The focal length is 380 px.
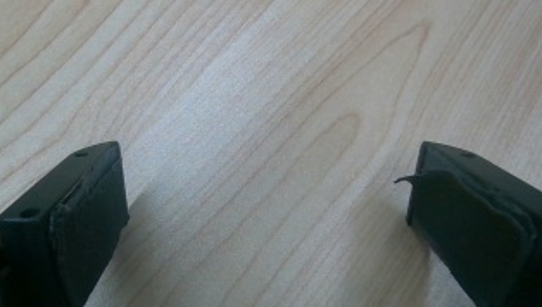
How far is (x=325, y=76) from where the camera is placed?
12.5cm

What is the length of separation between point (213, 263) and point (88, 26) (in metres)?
0.095

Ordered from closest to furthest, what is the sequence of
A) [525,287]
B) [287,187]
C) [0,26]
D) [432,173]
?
[525,287], [432,173], [287,187], [0,26]

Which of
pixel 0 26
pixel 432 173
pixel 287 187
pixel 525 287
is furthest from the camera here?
pixel 0 26

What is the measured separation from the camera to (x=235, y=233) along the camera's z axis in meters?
0.098

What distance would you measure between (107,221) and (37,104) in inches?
2.35

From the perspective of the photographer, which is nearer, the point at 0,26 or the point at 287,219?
the point at 287,219

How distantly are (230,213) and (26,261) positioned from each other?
0.171ft

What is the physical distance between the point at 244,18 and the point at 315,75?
34 mm

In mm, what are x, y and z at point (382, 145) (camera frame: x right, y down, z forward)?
(33, -2, 114)

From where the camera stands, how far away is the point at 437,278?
0.097 meters

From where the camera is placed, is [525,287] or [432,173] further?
[432,173]

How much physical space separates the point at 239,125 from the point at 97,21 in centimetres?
6.6

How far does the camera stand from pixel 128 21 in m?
0.131

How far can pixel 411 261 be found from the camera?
0.099 m

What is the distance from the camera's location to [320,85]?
12.3 centimetres

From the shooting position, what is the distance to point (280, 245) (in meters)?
0.098

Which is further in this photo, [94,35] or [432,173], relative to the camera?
[94,35]

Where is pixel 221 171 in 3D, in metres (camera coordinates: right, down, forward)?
(-0.014, 0.005, 0.107)

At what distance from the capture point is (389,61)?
0.130 meters

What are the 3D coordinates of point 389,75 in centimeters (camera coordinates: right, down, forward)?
(3.8, -2.5, 12.7)

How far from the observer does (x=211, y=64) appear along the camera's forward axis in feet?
0.408
